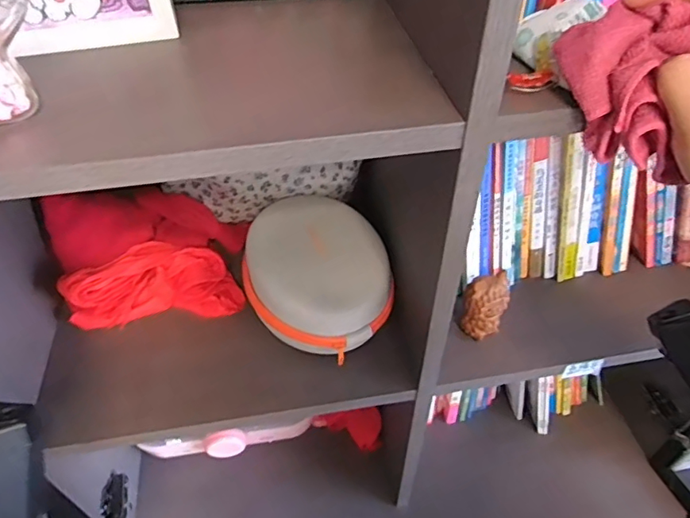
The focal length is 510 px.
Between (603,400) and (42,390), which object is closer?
(42,390)

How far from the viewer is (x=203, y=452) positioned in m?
0.72

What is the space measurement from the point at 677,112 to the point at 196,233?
47.8 centimetres

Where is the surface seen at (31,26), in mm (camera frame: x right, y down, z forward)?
(-217, -161, 349)

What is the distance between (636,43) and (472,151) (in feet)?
0.34

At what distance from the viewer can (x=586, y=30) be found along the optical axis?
0.955ft

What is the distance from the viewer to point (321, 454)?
778 millimetres

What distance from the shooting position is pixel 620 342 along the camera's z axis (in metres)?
0.53

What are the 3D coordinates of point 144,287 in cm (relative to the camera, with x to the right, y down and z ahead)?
(-21.8, 3.1, 54.9)

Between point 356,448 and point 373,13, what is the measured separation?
601mm

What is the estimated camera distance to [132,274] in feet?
1.72

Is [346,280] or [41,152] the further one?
[346,280]

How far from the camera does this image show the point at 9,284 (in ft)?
1.56

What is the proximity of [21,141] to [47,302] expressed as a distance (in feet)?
0.96

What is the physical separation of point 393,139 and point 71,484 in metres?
0.53

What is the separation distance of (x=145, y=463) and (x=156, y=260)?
0.39m

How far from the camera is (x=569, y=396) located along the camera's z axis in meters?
0.83

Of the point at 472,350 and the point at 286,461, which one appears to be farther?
the point at 286,461

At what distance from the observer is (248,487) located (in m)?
0.74

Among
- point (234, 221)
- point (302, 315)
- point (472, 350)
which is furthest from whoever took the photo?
point (234, 221)

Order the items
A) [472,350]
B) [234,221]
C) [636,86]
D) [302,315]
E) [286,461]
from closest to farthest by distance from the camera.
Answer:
[636,86], [302,315], [472,350], [234,221], [286,461]

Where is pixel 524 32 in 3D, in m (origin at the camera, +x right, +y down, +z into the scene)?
(0.118, -0.149, 0.340)

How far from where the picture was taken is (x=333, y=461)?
2.542 feet
